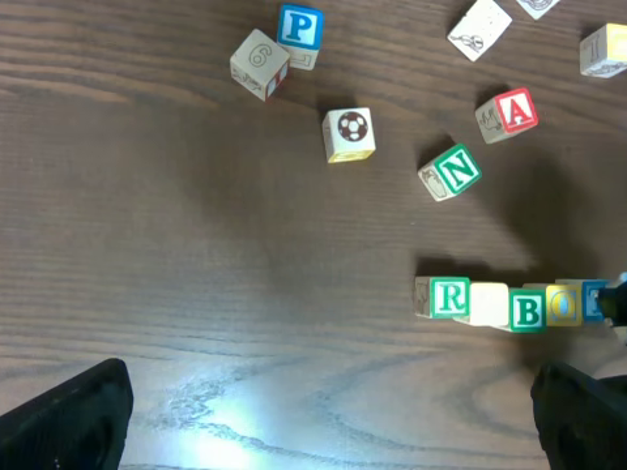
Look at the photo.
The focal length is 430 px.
Input: How far away from the viewer does the soccer-ball block sit?
Output: Its depth is about 29.3 cm.
Input: At which pixel can you see a pale block, and how far away, in centimetres?
Output: (487,306), 29.6 cm
